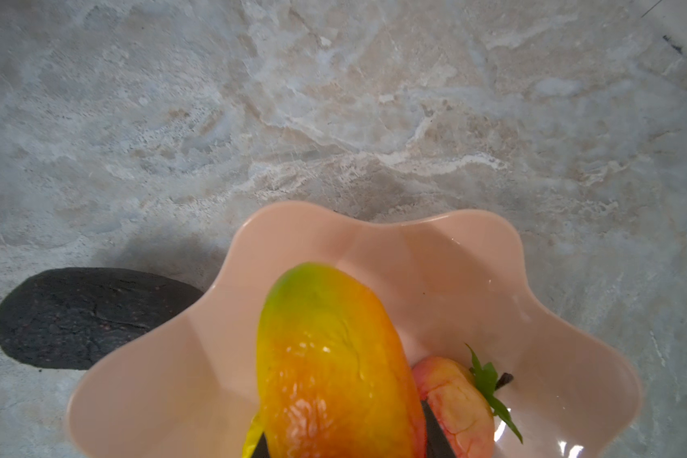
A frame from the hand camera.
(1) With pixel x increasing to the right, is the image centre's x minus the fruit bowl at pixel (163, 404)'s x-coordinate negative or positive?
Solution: positive
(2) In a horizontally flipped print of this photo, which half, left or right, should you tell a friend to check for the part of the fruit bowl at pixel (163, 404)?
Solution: right
